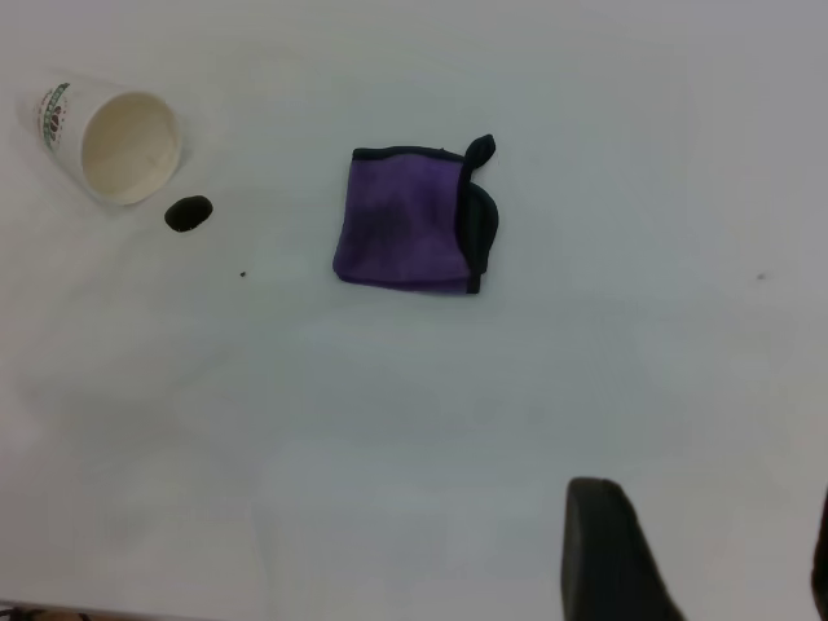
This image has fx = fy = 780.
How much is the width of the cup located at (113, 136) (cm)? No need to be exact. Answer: About 11 centimeters, judging by the image.
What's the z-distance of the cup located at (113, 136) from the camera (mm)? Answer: Roughly 626 millimeters from the viewpoint.
